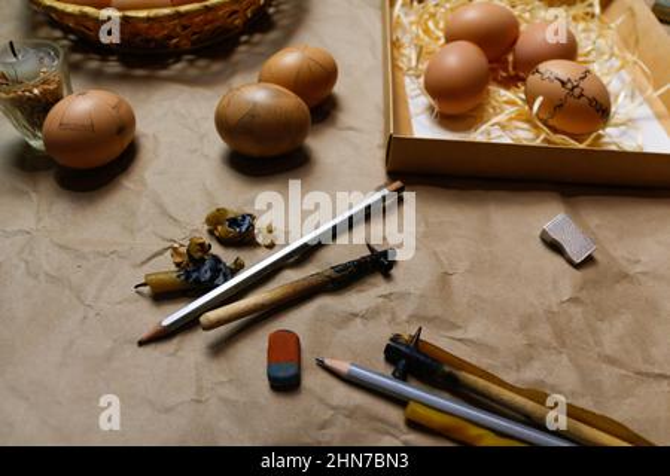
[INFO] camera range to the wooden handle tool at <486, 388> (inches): 18.7
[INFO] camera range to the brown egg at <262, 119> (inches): 22.5
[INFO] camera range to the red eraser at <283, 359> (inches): 19.3
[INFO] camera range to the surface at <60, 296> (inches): 20.5
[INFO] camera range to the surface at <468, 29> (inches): 25.7
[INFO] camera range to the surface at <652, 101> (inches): 26.2
